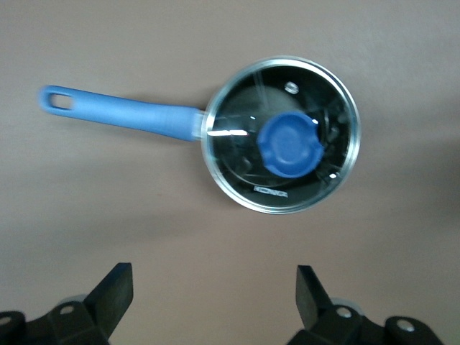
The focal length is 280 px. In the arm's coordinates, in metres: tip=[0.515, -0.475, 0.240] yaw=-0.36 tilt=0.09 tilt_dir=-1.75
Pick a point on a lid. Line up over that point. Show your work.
Lid: at (280, 131)
Going straight down, the gripper lands at: (222, 188)
Offset right in the image ~ 0.059 m
Offset up in the image ~ 0.084 m
Image right, in the arm's axes = (cos(yaw), sin(yaw)) = (cos(-0.36), sin(-0.36)) = (0.936, -0.352)
Image up, in the arm's axes = (-sin(yaw), cos(yaw)) = (0.352, 0.936)
Move = offset right * image right + offset up * image up = 0.059 * (0.936, -0.352) + 0.084 * (0.352, 0.936) = (0.085, 0.058) m
Goal = tip + move = (0.515, -0.475) + (0.085, 0.058) = (0.600, -0.417) m
Length of the move = sqrt(0.085**2 + 0.058**2) = 0.103 m
Already lined up (within 0.02 m)? 0.103 >= 0.02, so no
